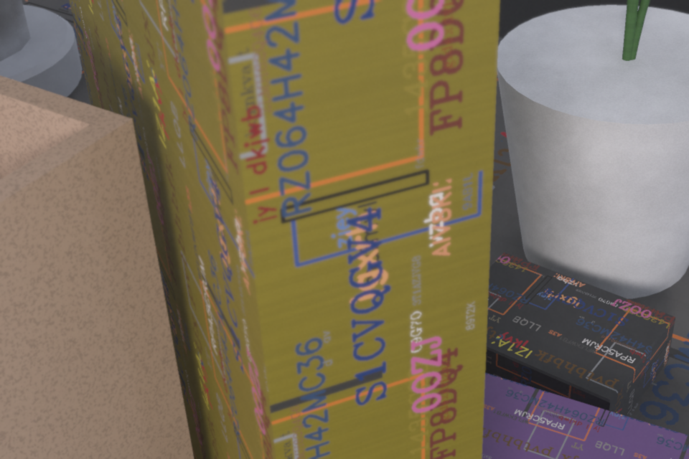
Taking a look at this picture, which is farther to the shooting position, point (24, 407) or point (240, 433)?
point (240, 433)

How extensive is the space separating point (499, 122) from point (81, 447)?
0.456 meters

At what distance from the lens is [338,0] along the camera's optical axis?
18.9 centimetres

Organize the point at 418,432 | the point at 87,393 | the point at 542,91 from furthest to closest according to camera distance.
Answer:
the point at 542,91
the point at 87,393
the point at 418,432

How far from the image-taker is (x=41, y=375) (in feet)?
0.860

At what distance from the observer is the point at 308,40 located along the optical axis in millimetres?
191

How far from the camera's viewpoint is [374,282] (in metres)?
0.227

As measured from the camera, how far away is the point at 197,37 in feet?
0.676

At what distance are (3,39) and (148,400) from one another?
47.4 centimetres

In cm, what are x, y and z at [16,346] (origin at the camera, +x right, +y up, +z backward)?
(-7.6, -2.7, -25.2)

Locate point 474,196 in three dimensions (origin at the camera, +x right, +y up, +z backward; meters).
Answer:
(0.027, 0.007, -0.225)

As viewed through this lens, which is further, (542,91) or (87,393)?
(542,91)

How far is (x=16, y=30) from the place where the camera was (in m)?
0.718

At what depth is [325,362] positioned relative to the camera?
23.4 cm

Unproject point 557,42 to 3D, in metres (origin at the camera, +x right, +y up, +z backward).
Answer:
(0.104, 0.091, -0.530)

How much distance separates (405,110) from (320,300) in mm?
44

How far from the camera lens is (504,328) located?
48.6 centimetres

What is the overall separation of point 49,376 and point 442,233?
10.6cm

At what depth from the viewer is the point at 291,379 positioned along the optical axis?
0.233 meters

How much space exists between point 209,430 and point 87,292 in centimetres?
9.2

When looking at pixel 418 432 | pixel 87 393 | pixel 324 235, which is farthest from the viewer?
pixel 87 393

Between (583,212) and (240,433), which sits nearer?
(240,433)
